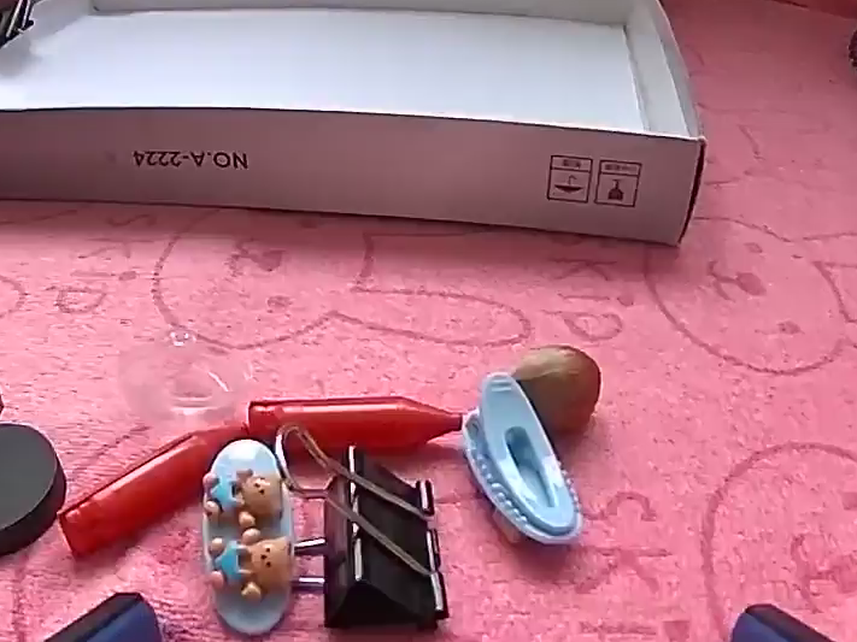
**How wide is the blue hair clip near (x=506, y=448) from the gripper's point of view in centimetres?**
~1.8cm

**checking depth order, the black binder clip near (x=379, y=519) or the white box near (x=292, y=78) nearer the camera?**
the black binder clip

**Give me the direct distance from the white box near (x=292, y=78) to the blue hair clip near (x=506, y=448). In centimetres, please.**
~24.0cm

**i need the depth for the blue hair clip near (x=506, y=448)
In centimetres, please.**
~18.7cm

